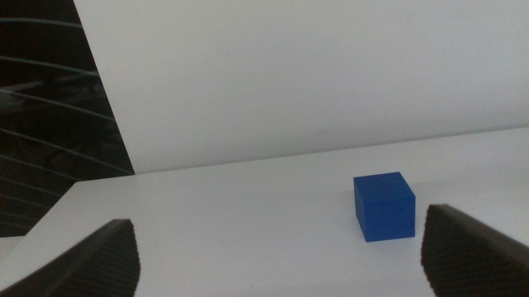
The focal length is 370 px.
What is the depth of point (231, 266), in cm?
38.9
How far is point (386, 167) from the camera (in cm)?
52.0
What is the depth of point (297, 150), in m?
0.64
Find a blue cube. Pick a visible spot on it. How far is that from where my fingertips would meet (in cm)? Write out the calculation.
Where the fingertips would meet: pixel (276, 246), depth ≈ 11.9 cm
Blue cube: pixel (384, 197), depth ≈ 37.1 cm
Ahead = object depth - fingertip depth = 37.1 - 11.9 = 25.2 cm
Right of the fingertips ≈ 11.5 cm
Down from the fingertips ≈ 1.7 cm
Total distance = √(ahead² + right² + down²) = √(25.2² + 11.5² + 1.7²) = 27.8 cm
